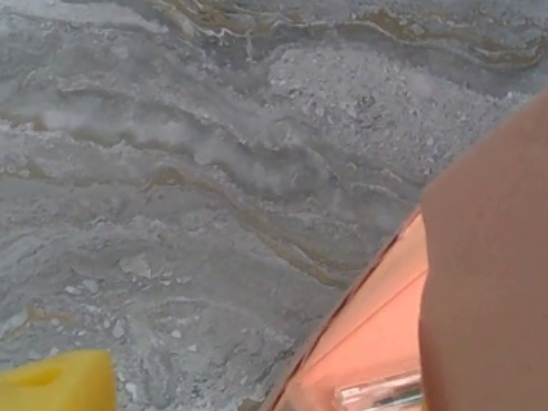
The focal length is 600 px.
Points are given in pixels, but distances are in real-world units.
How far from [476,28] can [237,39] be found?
4.34 inches

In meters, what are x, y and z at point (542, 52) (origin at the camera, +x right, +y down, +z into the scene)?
(0.122, -0.069, 0.270)

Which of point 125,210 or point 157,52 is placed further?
point 157,52

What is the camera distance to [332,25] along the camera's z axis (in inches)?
10.02

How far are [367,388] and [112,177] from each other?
0.11 metres

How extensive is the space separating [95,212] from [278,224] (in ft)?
0.21

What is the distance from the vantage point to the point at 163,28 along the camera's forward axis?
9.40 inches

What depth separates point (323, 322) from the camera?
20.7 centimetres

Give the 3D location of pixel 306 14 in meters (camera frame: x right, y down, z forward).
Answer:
(0.014, -0.082, 0.254)

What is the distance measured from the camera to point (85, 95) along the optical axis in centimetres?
22.2

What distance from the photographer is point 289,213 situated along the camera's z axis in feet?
0.72

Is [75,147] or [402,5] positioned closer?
[75,147]

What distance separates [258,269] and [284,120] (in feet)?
0.20

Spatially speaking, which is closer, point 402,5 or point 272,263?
point 272,263

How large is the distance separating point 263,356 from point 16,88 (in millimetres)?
132

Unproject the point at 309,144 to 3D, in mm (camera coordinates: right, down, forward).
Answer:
(13, -24, 231)

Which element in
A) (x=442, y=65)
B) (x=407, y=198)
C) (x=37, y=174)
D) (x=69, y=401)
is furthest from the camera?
(x=442, y=65)

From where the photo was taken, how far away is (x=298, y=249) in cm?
21.5

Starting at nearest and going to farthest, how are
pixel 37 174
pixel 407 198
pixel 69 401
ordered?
pixel 69 401 < pixel 37 174 < pixel 407 198

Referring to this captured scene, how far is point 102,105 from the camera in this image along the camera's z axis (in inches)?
8.74

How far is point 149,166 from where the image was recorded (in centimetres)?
21.6

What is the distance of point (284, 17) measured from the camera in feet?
0.83

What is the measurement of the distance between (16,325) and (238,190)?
86 mm
